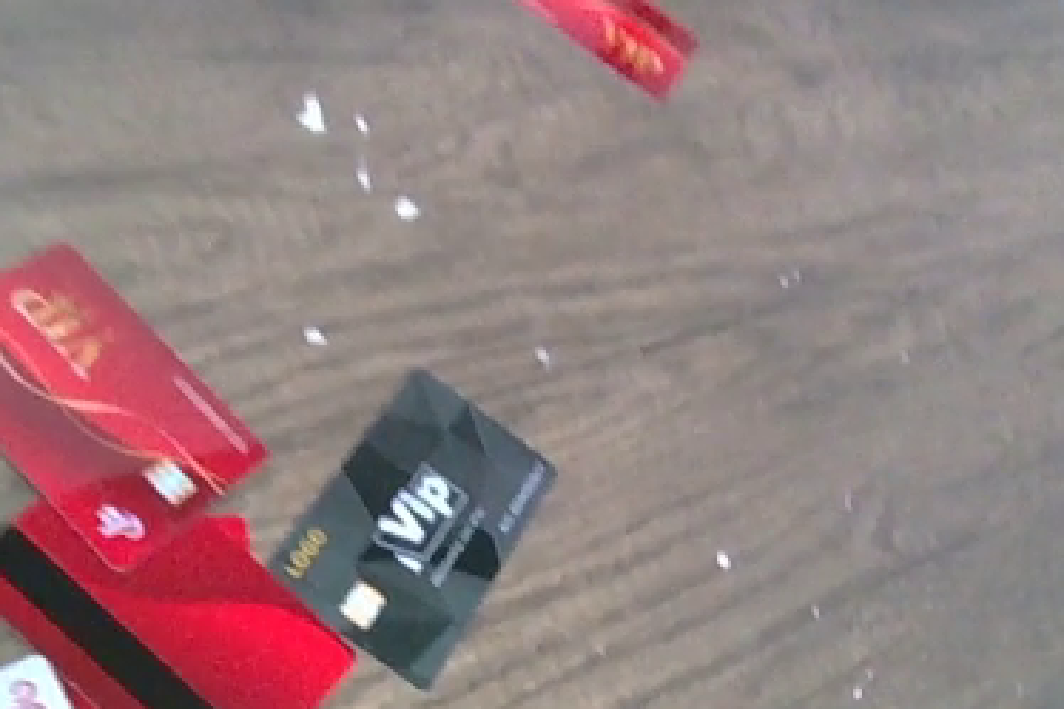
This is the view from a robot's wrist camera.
(1) When shrinking the frame from the right edge only, which survives the crop longest, the red card seen at (x=46, y=360) or the black card seen at (x=394, y=553)?
[A] the black card
[B] the red card
Solution: [B] the red card
(2) If y increases upward from the bottom of the image, is the y of the black card seen at (x=394, y=553) minus the y of the red card seen at (x=46, y=360) negative or positive?
[A] negative
[B] positive
Solution: [A] negative
(3) Tallying items from right to left across the image, does the red card seen at (x=46, y=360) get tallied before the black card seen at (x=394, y=553)?
[A] yes
[B] no
Solution: [B] no
